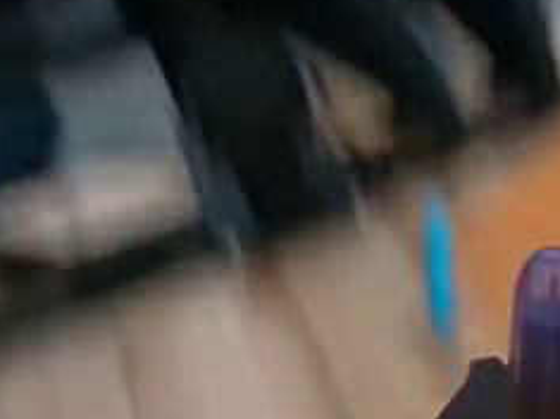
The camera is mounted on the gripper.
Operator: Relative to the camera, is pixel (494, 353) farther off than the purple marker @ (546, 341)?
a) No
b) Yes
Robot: b
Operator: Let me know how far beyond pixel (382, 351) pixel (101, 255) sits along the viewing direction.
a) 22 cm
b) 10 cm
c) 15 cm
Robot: c
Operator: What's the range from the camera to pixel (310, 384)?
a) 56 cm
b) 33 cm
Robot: a
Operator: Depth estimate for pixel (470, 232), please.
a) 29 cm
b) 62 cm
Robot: b
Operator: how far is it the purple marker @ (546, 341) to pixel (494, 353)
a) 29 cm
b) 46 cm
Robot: b
